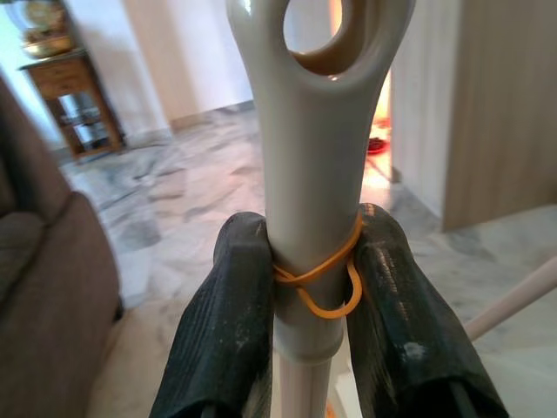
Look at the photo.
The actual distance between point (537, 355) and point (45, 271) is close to 121.1 cm.
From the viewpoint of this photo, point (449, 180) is 117.9 cm away.
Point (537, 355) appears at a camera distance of 87.7 cm.
